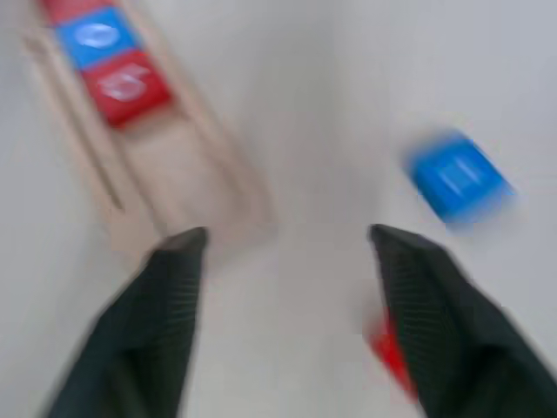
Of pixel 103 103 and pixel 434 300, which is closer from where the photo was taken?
pixel 434 300

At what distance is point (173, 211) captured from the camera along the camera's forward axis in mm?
145

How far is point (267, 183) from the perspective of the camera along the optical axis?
14.9 centimetres

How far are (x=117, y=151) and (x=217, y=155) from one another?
43 mm

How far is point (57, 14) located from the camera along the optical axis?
0.503 feet

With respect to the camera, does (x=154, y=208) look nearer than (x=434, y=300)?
No

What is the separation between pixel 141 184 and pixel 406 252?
113 millimetres

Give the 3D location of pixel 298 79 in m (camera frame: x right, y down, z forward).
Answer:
(0.012, -0.063, 0.168)

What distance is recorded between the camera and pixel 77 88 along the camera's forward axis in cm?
15.4

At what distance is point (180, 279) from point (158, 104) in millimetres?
99

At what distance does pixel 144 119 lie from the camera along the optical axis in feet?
0.501

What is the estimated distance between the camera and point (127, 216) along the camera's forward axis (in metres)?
0.141

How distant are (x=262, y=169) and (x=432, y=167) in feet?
0.238

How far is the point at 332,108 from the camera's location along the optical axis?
6.41 inches

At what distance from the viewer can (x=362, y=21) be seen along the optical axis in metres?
0.179

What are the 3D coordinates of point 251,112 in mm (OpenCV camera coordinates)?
(-10, -45, 160)

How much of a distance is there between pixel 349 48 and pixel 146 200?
0.125 meters

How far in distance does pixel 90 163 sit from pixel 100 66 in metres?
0.042

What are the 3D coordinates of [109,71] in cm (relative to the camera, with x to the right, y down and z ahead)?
(-7.1, -5.9, 14.6)

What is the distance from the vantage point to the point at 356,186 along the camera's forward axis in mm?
150
